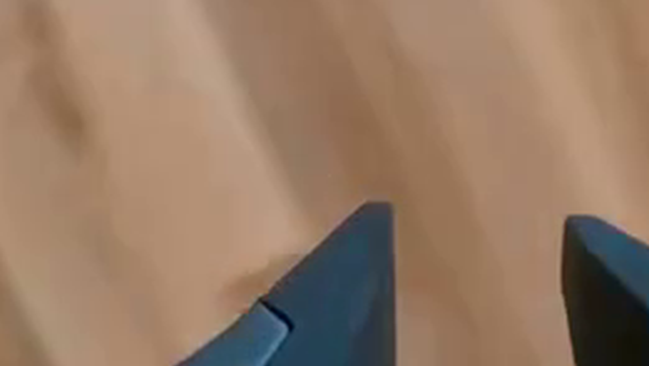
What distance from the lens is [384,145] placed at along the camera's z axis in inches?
10.08

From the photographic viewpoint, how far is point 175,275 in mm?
262

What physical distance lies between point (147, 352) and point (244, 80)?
9.0 cm

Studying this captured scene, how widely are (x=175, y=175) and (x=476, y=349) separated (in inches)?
4.33

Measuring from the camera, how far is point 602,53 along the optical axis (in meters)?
0.250

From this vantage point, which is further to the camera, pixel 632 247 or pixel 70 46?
pixel 70 46

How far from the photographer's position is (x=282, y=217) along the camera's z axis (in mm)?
259

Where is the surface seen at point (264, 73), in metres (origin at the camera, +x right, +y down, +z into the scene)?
(-0.018, -0.035, 0.256)

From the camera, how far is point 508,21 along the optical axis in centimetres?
25.1

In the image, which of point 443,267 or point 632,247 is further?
point 443,267

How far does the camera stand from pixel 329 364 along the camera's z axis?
6.7 centimetres

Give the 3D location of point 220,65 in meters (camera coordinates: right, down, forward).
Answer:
(-0.032, -0.037, 0.256)

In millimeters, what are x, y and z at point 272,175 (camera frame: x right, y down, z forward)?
(-16, -3, 258)

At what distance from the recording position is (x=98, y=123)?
25.9 cm

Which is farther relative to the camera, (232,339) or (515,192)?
(515,192)

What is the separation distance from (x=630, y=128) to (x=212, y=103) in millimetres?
134

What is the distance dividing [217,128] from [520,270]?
0.106 meters

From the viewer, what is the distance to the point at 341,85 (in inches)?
10.04

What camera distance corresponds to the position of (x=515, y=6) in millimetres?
250

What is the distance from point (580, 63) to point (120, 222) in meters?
0.154

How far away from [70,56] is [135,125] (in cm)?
2.9
